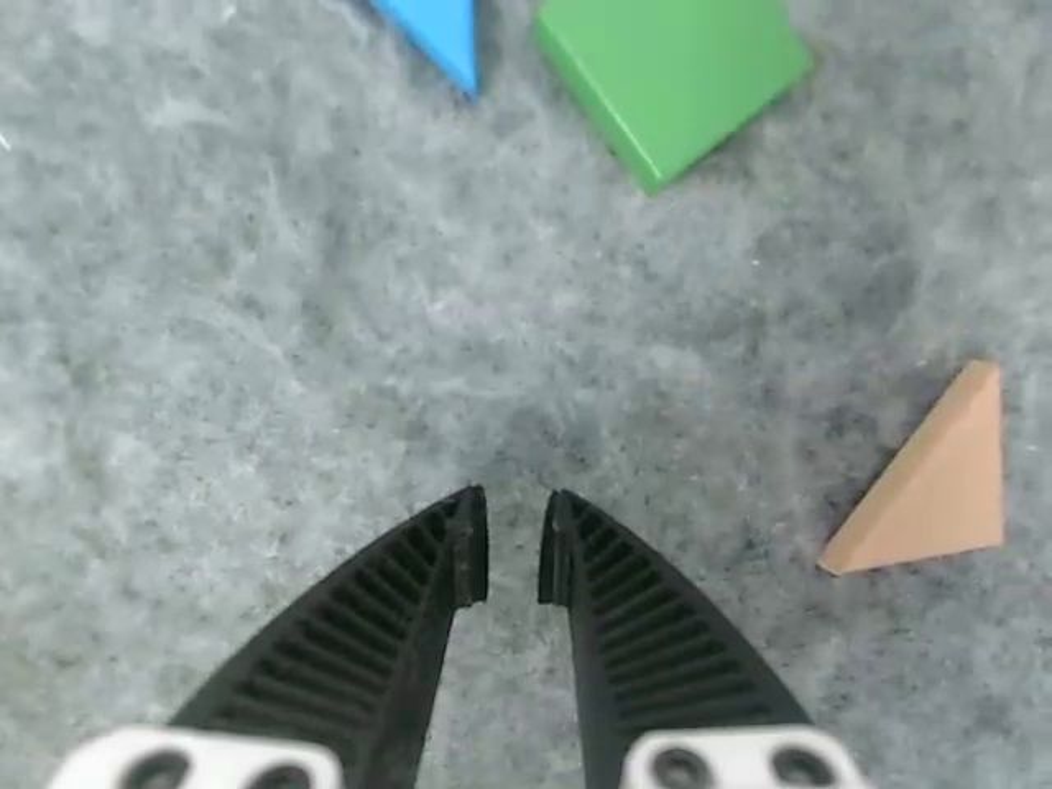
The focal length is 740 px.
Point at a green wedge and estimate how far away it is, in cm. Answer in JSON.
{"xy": [674, 68], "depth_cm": 12.4}
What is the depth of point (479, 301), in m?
0.133
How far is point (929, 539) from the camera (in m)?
0.137
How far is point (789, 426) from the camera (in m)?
0.141
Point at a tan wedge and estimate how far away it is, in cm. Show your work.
Location: (929, 477)
Endpoints: (896, 456), (1004, 539)
Size in the image = sqrt((1004 - 896)^2 + (539 - 456)^2) = 136 px
Real size: about 2.5 cm
Depth = focal length * real size / size in the image = 740 * 2.5 / 136 = 13.6 cm
